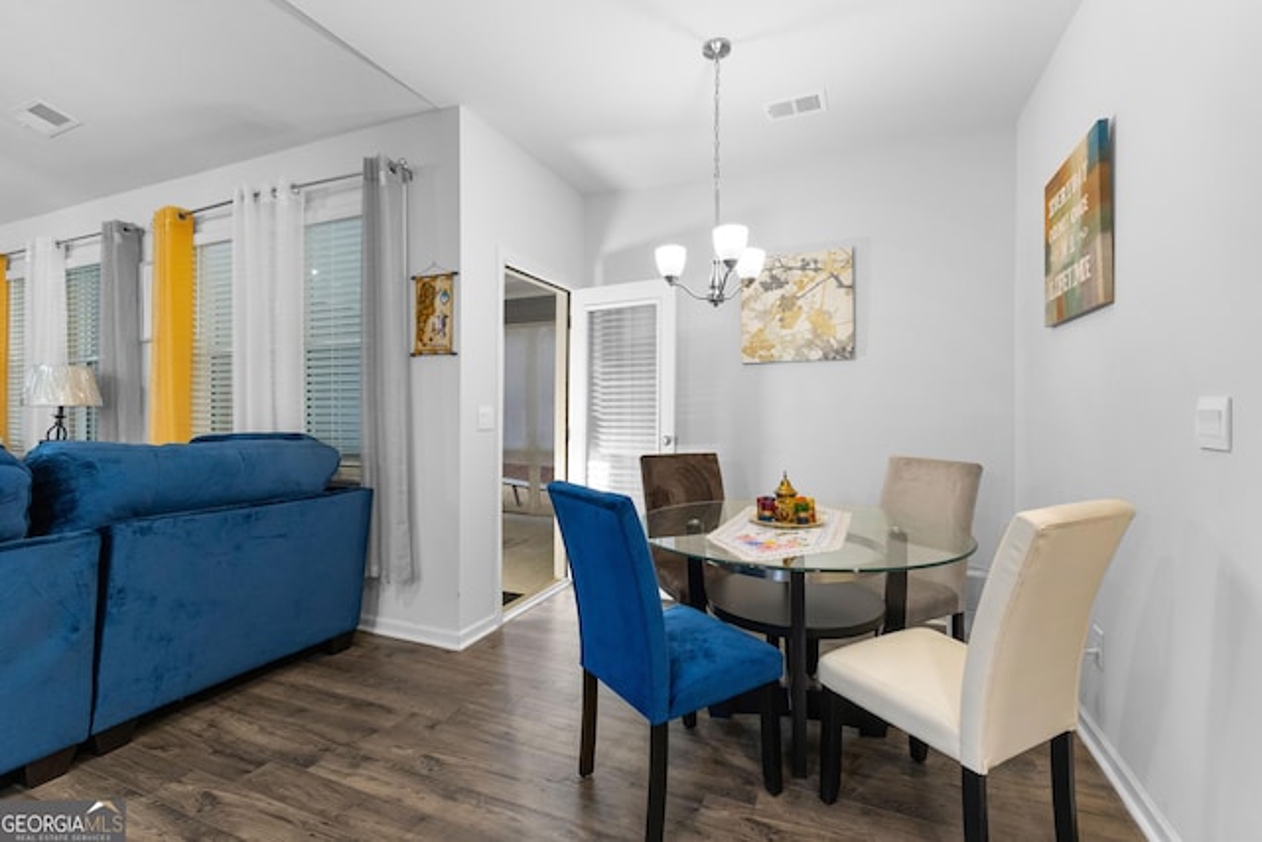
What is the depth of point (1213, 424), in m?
1.354
